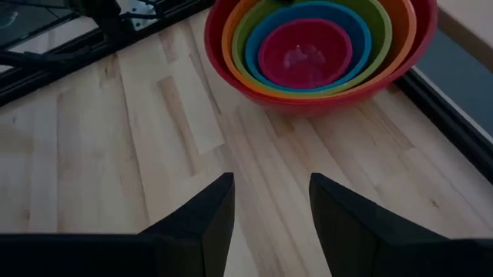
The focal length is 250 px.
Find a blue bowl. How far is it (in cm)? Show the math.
Position in the image: (331, 14)
Edge pixels: (246, 46), (371, 46)
Apparent size = 371 - 246 = 125 px
Real size ≈ 15.3 cm
Depth = focal length * real size / apparent size = 250 * 15.3 / 125 = 30.6 cm
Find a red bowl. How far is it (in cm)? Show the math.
Position in the image: (305, 53)
Edge pixels: (259, 53), (351, 53)
Apparent size = 351 - 259 = 92 px
Real size ≈ 11.7 cm
Depth = focal length * real size / apparent size = 250 * 11.7 / 92 = 31.8 cm
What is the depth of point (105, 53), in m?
0.502
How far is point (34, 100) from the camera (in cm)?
49.5
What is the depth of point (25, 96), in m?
0.507
